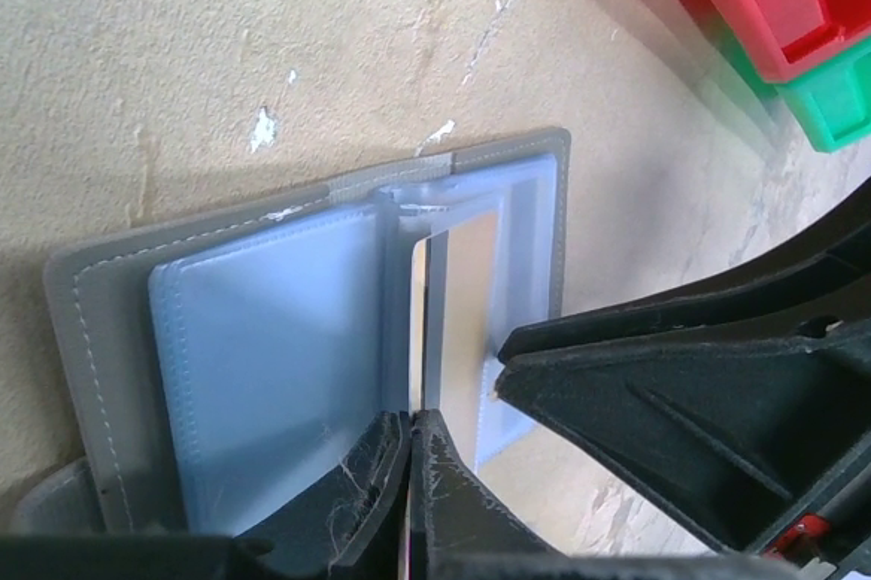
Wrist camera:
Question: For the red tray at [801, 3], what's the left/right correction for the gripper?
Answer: 13.1 centimetres to the right

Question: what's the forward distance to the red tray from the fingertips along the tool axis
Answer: 14.6 centimetres

